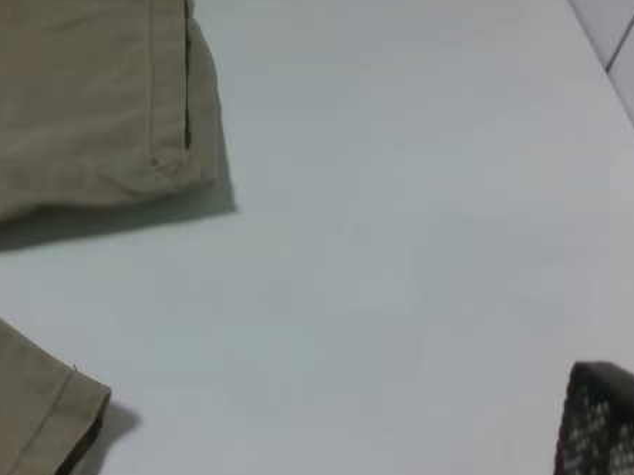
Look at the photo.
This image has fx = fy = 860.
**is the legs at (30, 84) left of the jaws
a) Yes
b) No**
a)

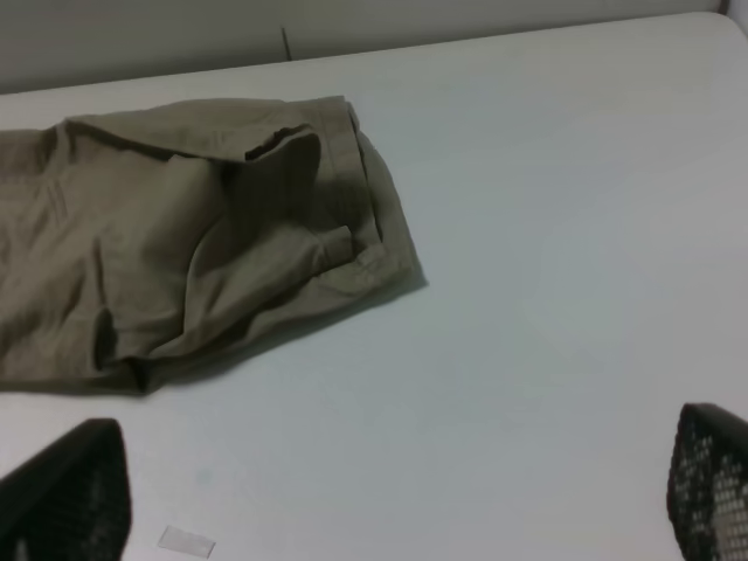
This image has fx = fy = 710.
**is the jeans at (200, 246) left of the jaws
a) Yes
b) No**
a)

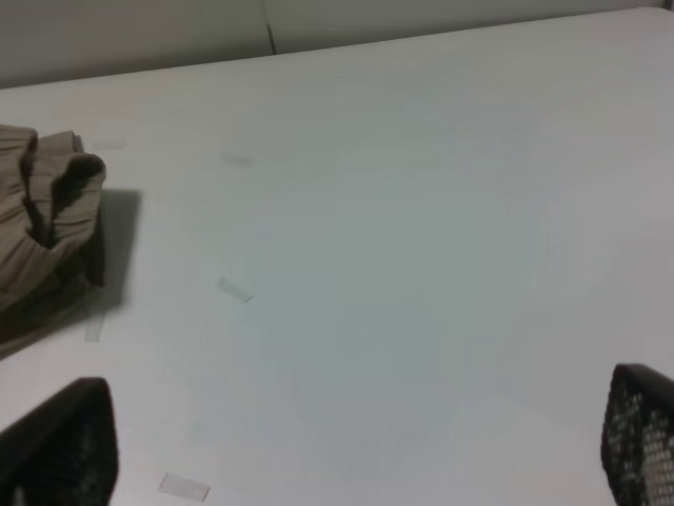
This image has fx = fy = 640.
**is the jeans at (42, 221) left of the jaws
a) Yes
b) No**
a)

